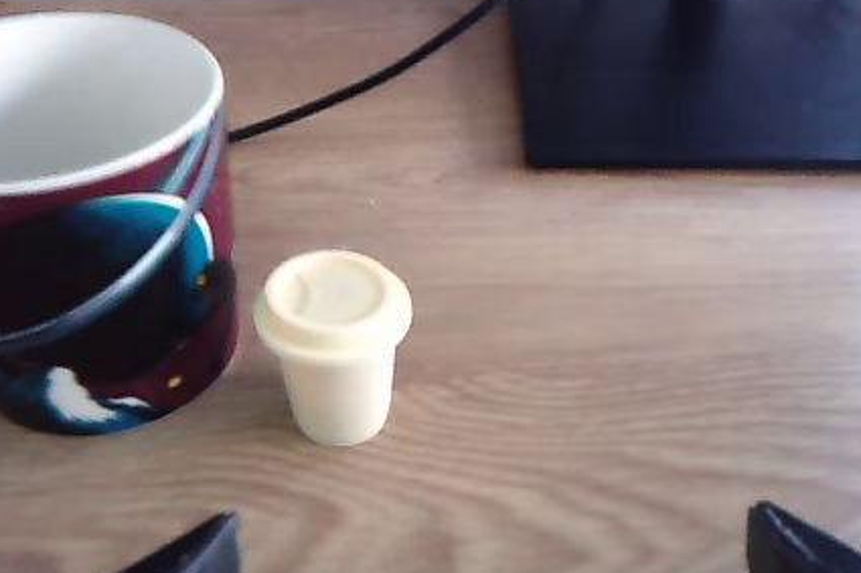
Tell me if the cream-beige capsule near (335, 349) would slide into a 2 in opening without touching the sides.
Yes.
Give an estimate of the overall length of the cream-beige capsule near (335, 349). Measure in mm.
48 mm.
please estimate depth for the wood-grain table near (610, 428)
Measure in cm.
24.5 cm.
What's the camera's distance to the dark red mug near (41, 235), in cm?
19.0 cm.
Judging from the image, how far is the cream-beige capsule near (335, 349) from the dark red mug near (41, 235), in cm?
6.6 cm.
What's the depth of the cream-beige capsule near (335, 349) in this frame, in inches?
8.2 in.
